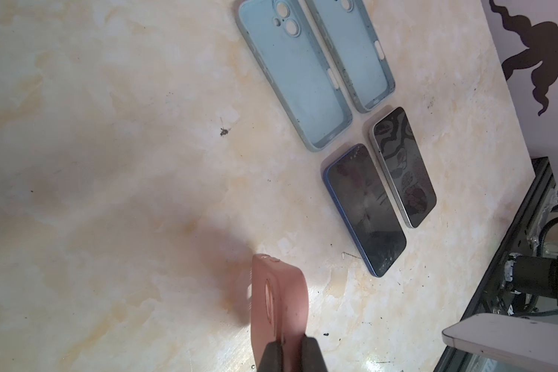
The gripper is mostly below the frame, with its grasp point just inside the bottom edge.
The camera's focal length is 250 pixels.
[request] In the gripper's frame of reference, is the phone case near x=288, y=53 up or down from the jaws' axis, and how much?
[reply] up 111 millimeters
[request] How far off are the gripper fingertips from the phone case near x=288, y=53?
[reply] 271 millimeters
